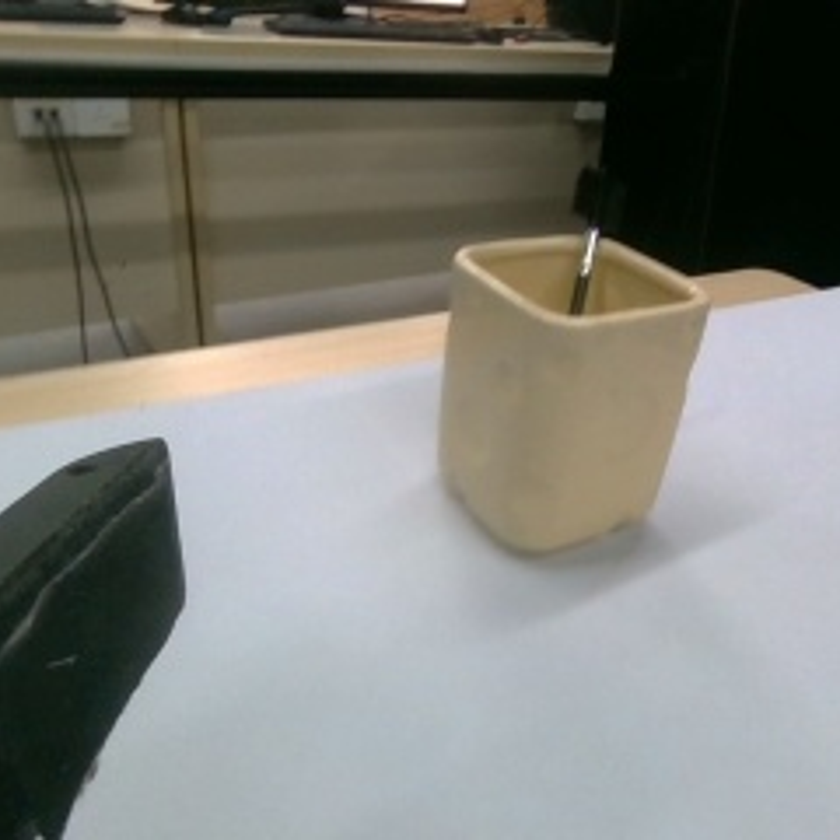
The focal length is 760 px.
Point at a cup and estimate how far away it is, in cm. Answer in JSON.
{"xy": [565, 397], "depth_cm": 26.9}
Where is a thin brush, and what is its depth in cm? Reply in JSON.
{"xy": [589, 267], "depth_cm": 32.8}
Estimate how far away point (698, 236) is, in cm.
153.7
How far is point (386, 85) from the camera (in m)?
1.087
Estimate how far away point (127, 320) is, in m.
1.442
